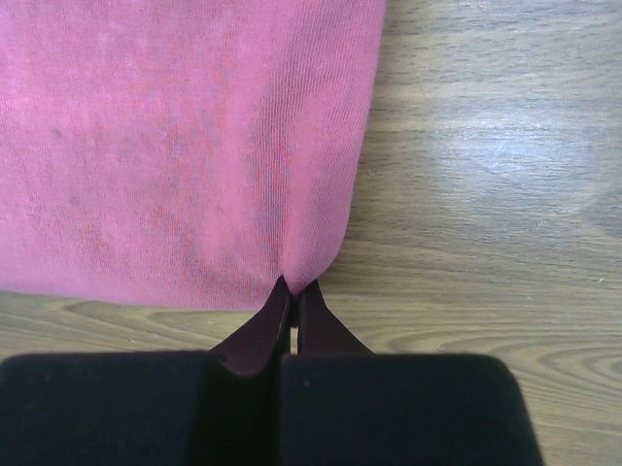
Please tell me the depth of the spot at (19,311) as seen from the camera.
=> 18 centimetres
Could you estimate how far the spot at (127,442) is from the camera?
=> 3 centimetres
Is the hem at (309,262) in excess of 6 centimetres from the lens? (Y/N)
=> Y
How far is the spot at (402,389) from me, looking through this camera?
=> 3 centimetres
Tell me the distance from the camera to the spot at (420,234).
=> 13 centimetres
Which object has the greater depth, the spot at (150,317) or the spot at (319,332)?
=> the spot at (150,317)
Can you measure the spot at (319,332) to the hem at (309,262)?
=> 4 centimetres
